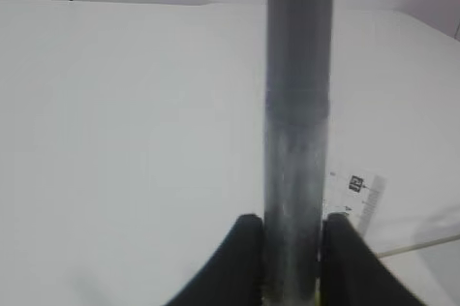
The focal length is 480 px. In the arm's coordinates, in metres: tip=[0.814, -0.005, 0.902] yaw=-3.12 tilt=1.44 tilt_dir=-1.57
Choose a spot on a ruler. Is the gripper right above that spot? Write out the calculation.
Ruler: at (352, 200)
Going straight down, the gripper lands at: (293, 247)
Offset right in the picture ~ 0.024 m
Offset up in the picture ~ 0.041 m
Picture right, in the arm's axes = (cos(yaw), sin(yaw)) = (cos(-3.12), sin(-3.12)) = (-1.000, -0.022)
Picture up, in the arm's axes = (-sin(yaw), cos(yaw)) = (0.022, -1.000)
Move = offset right * picture right + offset up * picture up = 0.024 * (-1.000, -0.022) + 0.041 * (0.022, -1.000) = (-0.023, -0.042) m
Goal = tip + move = (0.814, -0.005) + (-0.023, -0.042) = (0.791, -0.047) m
Distance to move = sqrt((-0.023)**2 + (-0.042)**2) = 0.048 m
Lined up (within 0.02 m)? 0.048 >= 0.02, so no
